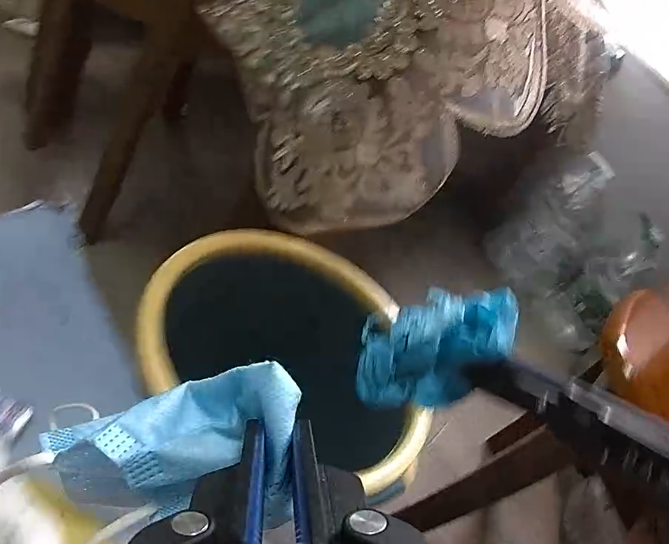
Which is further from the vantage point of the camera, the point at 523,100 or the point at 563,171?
the point at 563,171

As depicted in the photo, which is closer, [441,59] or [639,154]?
[441,59]

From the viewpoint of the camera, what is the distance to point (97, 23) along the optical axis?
0.697 meters

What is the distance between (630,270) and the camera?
1.145 metres

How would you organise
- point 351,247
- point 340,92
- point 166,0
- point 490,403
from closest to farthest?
point 340,92
point 166,0
point 490,403
point 351,247

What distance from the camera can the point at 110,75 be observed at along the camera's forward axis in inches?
42.76

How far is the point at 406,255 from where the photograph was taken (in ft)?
3.666

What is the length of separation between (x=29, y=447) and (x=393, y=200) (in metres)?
0.355

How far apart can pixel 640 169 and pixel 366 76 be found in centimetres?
123.0

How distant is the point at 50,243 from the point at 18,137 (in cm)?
62.6

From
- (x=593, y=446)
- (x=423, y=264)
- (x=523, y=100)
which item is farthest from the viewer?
(x=423, y=264)

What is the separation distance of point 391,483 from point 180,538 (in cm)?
27.1

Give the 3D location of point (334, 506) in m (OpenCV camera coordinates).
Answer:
(0.001, 0.049, 0.086)

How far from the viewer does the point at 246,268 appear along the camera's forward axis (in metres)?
0.429

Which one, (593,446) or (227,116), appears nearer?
(593,446)

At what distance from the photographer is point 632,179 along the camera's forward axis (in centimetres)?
116.0

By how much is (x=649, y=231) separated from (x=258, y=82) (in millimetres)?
1243

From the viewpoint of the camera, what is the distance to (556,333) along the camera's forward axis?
1265 millimetres

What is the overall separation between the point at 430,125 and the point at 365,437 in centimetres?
28.2

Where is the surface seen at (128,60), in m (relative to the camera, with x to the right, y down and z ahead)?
(-0.608, -0.675, 1.193)

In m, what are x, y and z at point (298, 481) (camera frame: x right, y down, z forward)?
(-0.007, 0.048, 0.096)

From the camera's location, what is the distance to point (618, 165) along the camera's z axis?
1.187 metres

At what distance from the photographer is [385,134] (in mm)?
371
